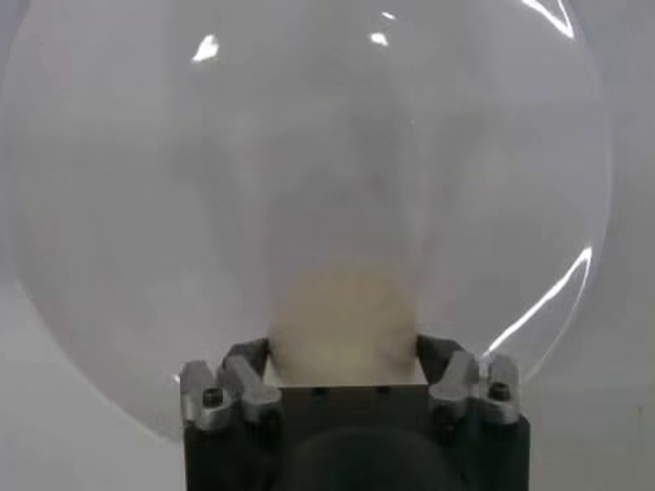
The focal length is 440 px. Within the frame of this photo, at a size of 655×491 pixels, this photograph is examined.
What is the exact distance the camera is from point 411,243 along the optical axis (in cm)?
25.0

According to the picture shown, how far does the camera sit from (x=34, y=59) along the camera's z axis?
214mm

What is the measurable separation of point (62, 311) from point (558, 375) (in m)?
0.281

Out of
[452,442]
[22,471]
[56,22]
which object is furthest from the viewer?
[22,471]

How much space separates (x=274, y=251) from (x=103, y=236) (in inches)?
3.49

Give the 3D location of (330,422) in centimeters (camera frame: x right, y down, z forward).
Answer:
(0.1, 5.8, 14.4)

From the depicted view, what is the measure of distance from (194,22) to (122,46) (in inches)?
1.53

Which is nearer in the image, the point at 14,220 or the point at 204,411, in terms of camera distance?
the point at 204,411

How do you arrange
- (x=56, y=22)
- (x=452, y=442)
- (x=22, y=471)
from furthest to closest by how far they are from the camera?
(x=22, y=471)
(x=56, y=22)
(x=452, y=442)

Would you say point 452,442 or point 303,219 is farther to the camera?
point 303,219

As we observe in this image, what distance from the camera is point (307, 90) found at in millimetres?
244

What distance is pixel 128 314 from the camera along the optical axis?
23.0cm

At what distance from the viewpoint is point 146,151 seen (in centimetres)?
23.4

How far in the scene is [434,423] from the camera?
5.69 inches

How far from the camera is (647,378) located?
0.882 feet

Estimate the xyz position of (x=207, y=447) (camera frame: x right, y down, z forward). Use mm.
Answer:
(-37, 63, 135)

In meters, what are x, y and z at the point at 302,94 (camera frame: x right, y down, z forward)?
(-0.014, -0.083, 0.244)

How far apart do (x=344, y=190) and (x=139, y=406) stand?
0.157 meters

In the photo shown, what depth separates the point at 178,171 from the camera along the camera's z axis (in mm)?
237

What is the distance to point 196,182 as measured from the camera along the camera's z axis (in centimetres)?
23.9

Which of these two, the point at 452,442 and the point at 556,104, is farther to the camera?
the point at 556,104

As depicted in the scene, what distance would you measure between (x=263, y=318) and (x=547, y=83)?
8.08 inches

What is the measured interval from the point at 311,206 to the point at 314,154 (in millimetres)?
29
